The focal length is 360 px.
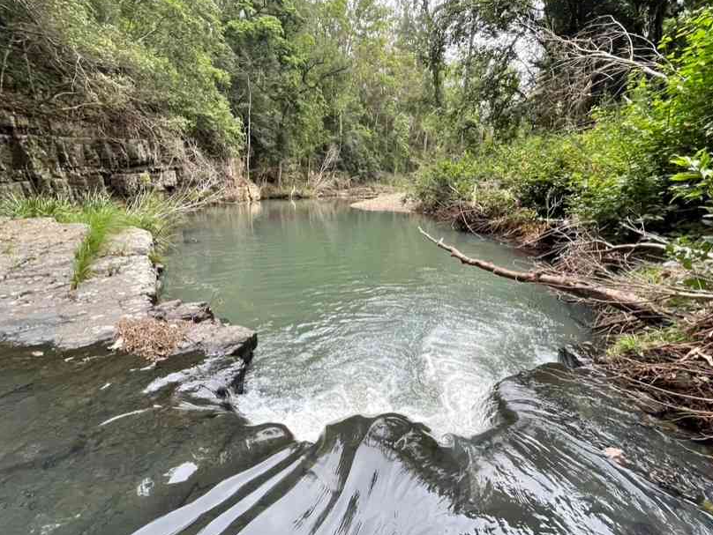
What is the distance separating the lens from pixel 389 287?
6109 millimetres

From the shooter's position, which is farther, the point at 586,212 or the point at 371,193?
the point at 371,193

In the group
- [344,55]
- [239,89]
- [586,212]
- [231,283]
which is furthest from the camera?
[344,55]

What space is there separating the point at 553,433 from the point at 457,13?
14.5m

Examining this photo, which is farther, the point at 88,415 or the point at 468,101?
the point at 468,101

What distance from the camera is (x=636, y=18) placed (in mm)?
10404

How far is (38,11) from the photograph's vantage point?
22.8 feet

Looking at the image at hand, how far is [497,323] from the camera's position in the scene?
451 cm

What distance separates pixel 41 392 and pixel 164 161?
13959 mm

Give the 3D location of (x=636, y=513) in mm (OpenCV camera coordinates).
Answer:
(1335, 1174, 1641)

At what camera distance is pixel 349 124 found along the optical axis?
29894 mm

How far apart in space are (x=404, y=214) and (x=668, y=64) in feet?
38.3

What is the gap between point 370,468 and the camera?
6.45 ft

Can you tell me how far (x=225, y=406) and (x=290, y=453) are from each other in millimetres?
729

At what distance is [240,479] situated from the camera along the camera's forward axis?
70.3 inches

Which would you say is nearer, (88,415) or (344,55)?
(88,415)

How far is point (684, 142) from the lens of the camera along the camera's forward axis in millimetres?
4109

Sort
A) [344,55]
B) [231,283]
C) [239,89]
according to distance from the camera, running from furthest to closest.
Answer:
[344,55], [239,89], [231,283]

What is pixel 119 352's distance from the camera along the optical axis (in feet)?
9.43

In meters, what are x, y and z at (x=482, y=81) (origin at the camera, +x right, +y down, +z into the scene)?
(4.42, -6.45, 12.95)

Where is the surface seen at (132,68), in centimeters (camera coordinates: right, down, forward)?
(-538, -478, 923)

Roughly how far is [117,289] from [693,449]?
16.3 feet

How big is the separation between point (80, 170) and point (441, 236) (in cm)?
1059
